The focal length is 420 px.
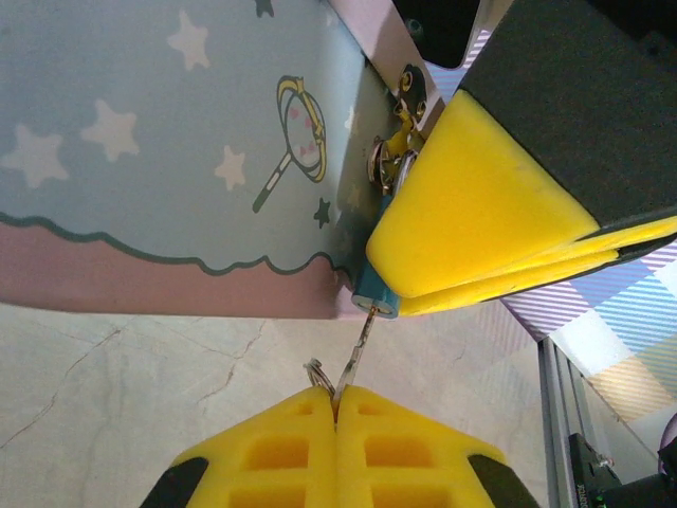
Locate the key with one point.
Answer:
[354,355]

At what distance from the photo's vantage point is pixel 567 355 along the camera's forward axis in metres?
0.63

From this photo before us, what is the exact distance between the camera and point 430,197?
0.08 metres

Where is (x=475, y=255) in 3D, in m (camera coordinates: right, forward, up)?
(0.026, 0.076, 0.000)

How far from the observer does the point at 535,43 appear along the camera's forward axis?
0.07 metres

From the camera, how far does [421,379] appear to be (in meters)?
0.31

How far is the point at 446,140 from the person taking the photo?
0.08 m

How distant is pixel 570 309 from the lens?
61.4cm

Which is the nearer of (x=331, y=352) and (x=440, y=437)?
(x=440, y=437)

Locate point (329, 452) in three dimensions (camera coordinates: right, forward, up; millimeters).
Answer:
(0, 64, -31)

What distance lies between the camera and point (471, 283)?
8.6 cm

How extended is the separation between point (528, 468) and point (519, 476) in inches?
0.86

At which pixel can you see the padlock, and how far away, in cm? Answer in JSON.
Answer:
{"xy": [376, 303], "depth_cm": 9.3}

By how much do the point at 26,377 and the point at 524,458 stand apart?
13.87 inches

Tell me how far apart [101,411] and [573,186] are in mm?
161

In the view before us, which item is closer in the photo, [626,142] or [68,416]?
[626,142]

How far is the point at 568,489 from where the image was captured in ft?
1.17

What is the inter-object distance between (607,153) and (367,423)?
61mm

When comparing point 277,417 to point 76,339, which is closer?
point 277,417
